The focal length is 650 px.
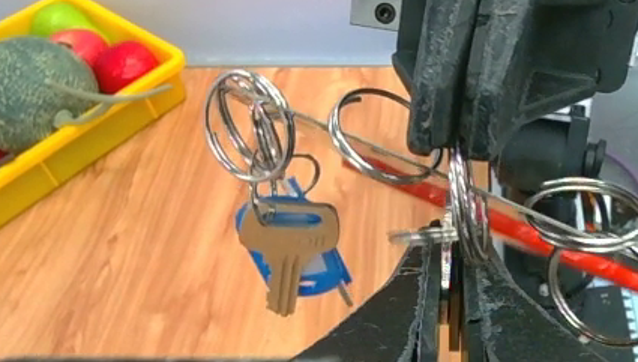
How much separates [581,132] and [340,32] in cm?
45.4

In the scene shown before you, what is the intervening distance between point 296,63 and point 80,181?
0.309 m

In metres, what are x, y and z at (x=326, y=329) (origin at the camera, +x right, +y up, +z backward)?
(0.009, -0.129, -0.576)

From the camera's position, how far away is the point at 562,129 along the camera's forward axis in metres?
0.486

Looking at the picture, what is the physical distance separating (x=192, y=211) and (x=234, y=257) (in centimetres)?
8.0

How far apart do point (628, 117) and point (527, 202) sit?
0.847 ft

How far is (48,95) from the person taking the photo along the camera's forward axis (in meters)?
0.698

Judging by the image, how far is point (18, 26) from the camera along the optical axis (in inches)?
34.29

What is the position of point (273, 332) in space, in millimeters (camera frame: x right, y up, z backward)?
(-36, -131, -585)

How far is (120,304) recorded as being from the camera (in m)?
0.637

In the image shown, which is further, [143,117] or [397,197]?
[143,117]

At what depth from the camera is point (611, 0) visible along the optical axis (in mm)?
154

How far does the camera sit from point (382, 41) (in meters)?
0.856

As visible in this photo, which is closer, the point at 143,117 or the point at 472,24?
the point at 472,24

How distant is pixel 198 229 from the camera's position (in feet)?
2.228

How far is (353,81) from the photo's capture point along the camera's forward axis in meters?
0.791

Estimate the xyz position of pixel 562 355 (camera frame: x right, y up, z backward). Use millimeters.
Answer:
(30, -22, -76)

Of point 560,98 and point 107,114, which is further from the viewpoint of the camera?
point 107,114

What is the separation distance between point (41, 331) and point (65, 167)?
0.181m

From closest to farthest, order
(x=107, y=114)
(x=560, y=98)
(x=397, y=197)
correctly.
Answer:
1. (x=560, y=98)
2. (x=397, y=197)
3. (x=107, y=114)

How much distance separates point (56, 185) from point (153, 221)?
0.120m

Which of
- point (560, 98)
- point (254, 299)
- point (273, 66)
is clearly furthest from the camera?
point (273, 66)

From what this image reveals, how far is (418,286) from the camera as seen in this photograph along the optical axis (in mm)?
106
